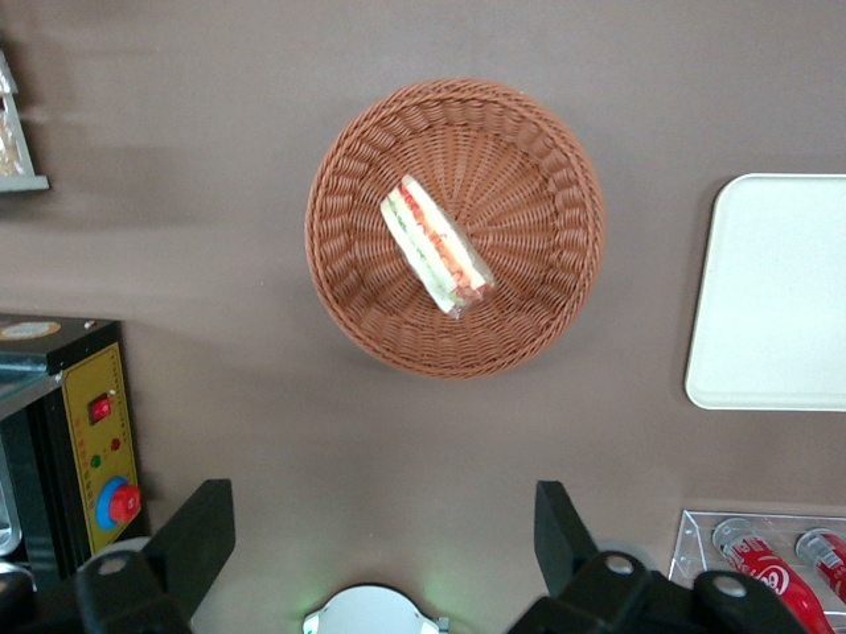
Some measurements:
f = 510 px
* **the basket_width:** 291 millimetres
* **closest between the tray and the sandwich:** The sandwich
* **measured distance the tray at (780, 291) to the red button at (101, 410):** 763 millimetres
